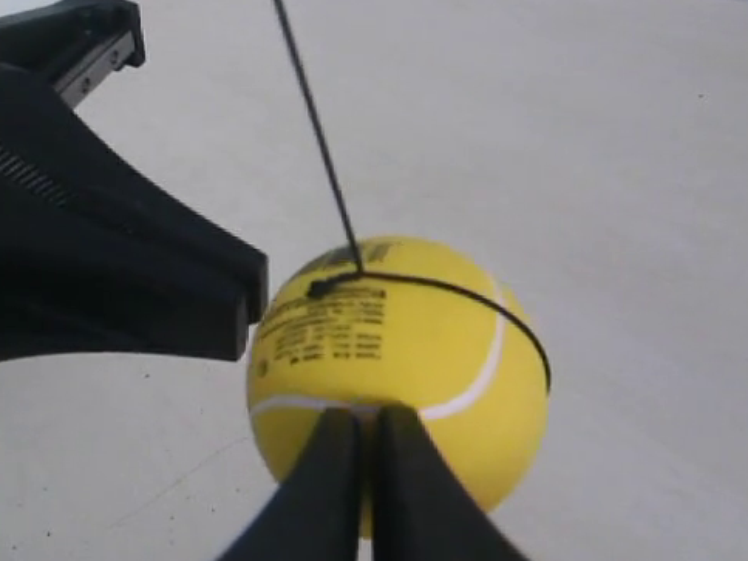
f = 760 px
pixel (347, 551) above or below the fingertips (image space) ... below
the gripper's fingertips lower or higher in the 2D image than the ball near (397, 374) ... lower
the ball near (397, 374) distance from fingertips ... 1.6 centimeters
